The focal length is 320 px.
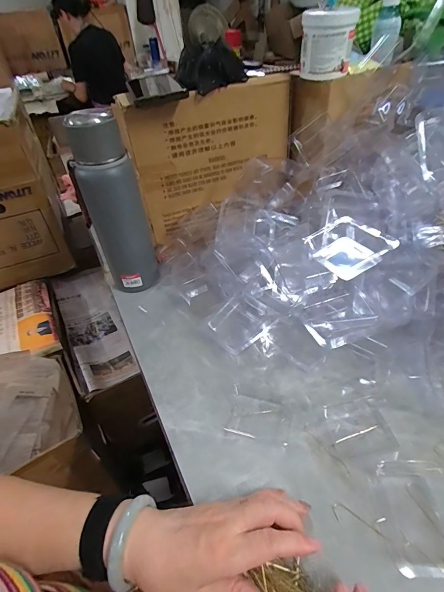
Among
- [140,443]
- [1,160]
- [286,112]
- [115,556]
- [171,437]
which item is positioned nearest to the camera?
[115,556]

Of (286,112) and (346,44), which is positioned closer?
(346,44)

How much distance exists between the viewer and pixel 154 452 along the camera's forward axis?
1092mm

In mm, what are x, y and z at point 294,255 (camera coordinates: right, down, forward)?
(105, -60, 471)

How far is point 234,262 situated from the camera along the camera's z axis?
1.600ft

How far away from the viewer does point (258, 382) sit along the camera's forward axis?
0.418m

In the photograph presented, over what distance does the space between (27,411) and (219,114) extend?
911mm

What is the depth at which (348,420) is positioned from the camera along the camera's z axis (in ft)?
1.226

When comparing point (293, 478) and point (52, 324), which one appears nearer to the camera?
point (293, 478)

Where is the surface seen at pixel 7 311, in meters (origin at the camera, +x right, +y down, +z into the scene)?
(-0.673, 0.050, 1.011)

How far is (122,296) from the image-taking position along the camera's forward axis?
579 mm

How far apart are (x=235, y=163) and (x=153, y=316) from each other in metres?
0.315

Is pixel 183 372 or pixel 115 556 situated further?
pixel 183 372

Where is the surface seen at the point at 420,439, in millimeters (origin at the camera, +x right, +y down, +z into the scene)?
(218, 157, 353)

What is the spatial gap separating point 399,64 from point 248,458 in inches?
24.90

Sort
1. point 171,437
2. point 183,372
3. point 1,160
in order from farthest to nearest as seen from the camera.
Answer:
point 1,160 → point 183,372 → point 171,437

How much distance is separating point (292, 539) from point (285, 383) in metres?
0.179

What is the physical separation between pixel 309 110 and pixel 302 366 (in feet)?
1.365

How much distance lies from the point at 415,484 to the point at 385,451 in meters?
0.037

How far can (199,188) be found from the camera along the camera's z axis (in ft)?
1.968

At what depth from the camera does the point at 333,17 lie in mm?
465

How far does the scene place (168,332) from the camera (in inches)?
19.70

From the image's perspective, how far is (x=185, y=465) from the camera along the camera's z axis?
354 millimetres
